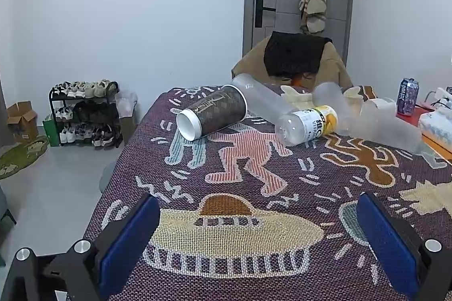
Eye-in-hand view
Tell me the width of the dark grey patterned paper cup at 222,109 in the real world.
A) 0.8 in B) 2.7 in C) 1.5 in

B) 2.7 in

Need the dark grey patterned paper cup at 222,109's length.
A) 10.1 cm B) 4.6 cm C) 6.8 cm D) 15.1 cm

D) 15.1 cm

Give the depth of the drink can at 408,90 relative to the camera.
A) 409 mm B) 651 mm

B) 651 mm

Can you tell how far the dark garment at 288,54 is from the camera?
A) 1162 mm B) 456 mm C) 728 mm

A) 1162 mm

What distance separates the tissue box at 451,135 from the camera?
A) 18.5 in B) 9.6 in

A) 18.5 in

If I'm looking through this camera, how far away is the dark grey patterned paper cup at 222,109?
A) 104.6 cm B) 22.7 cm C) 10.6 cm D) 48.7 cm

D) 48.7 cm

